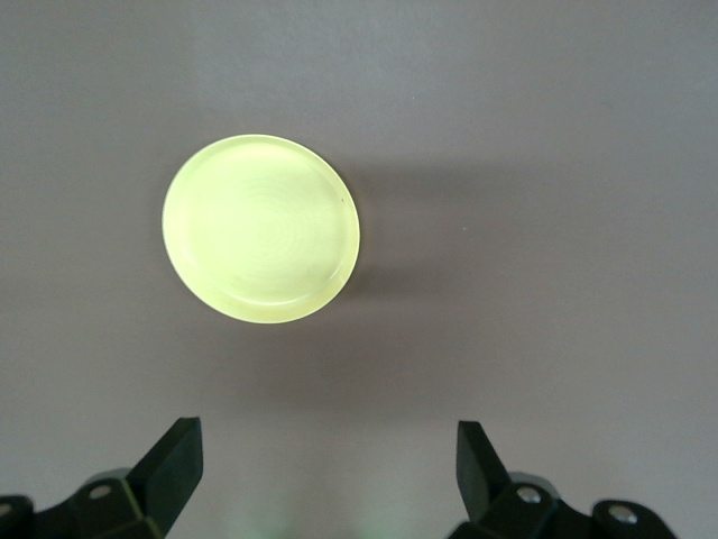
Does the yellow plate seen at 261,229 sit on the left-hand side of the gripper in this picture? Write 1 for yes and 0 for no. 1
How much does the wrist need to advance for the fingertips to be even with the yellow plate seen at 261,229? 27.2 cm
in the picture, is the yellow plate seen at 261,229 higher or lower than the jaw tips higher
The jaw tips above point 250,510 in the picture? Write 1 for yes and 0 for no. 1
